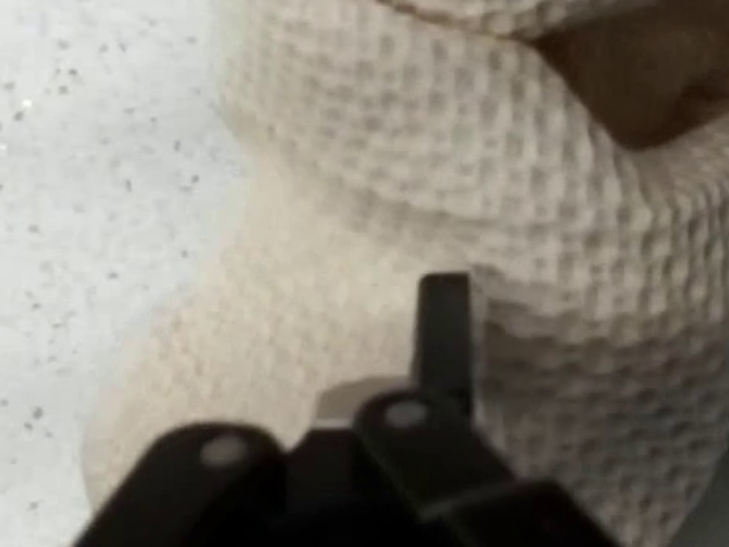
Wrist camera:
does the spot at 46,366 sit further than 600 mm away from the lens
No
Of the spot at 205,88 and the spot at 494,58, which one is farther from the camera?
The spot at 205,88
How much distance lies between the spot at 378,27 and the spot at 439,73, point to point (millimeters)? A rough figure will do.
11 mm
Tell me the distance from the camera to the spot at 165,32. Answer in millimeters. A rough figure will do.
260 mm
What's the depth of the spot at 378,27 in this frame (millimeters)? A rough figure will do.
167 mm
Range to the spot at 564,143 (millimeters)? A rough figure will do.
163 mm
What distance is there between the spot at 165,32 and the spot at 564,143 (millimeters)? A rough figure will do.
126 mm
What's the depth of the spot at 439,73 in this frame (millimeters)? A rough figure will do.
165 mm
